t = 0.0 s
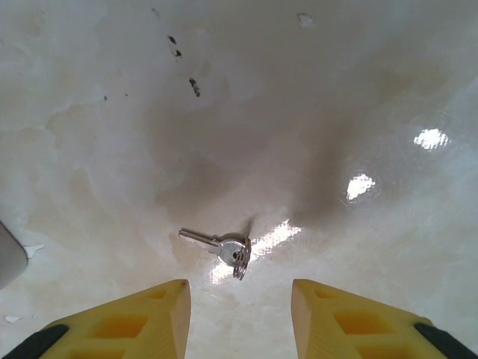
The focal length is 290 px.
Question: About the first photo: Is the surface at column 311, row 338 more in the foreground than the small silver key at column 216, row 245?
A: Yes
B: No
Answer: A

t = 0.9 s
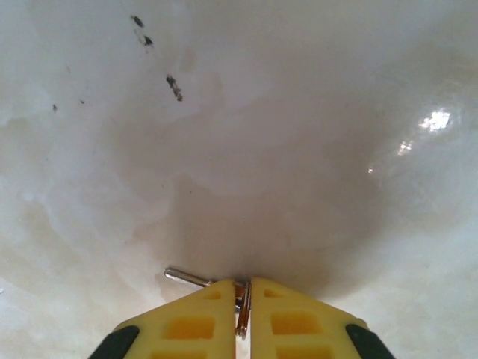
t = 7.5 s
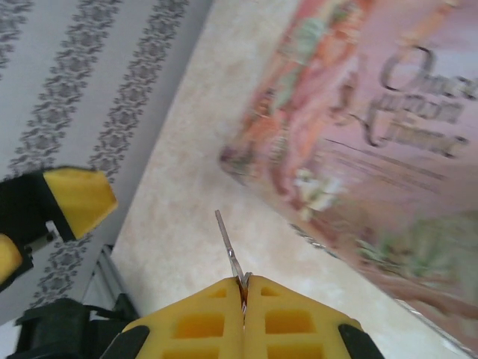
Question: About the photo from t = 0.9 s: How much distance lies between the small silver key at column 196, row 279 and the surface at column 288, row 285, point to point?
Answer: 2.9 cm.

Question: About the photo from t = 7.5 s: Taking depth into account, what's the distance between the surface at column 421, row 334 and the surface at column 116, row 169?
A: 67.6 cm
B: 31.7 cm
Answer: A

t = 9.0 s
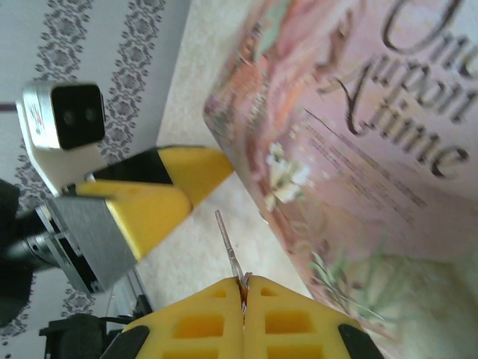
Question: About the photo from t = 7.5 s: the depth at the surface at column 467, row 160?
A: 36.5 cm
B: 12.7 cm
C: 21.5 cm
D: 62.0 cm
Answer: B

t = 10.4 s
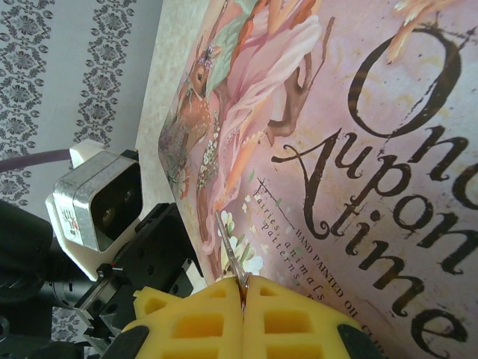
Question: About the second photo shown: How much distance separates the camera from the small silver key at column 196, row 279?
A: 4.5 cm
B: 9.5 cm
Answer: B

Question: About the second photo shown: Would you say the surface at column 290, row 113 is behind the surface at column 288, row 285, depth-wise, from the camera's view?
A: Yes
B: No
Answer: B

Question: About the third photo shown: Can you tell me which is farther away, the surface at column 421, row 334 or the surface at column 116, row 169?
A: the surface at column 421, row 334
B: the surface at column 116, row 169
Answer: B

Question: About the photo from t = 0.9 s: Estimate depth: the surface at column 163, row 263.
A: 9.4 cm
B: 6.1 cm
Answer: A

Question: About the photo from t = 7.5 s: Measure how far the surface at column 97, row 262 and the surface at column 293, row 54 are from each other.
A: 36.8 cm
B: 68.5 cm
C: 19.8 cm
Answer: B

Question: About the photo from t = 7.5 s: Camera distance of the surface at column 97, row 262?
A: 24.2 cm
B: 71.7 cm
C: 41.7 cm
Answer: B

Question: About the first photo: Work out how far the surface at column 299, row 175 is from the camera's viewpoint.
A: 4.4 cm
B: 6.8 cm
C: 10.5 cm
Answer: C

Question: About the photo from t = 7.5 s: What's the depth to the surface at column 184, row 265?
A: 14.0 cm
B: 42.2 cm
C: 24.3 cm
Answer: B

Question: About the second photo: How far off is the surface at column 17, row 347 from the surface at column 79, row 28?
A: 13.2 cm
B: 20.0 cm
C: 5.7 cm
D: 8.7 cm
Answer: A

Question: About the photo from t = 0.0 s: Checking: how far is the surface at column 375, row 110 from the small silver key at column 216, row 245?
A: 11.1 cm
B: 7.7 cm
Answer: B

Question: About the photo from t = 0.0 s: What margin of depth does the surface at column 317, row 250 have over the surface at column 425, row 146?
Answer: 2.0 cm.

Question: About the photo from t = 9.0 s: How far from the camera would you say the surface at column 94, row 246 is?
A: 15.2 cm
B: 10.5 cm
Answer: A

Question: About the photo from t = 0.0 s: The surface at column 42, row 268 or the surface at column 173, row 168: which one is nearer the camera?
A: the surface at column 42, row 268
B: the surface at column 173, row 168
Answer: B

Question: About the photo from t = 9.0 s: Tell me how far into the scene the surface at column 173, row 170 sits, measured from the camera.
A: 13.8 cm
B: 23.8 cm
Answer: B

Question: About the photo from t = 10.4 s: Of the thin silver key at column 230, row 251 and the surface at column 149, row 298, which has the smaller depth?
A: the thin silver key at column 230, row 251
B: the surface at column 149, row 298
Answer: A

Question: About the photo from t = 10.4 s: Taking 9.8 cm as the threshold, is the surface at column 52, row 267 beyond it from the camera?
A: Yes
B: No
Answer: A

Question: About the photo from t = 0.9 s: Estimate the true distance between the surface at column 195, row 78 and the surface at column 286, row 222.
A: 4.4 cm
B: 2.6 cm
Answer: A

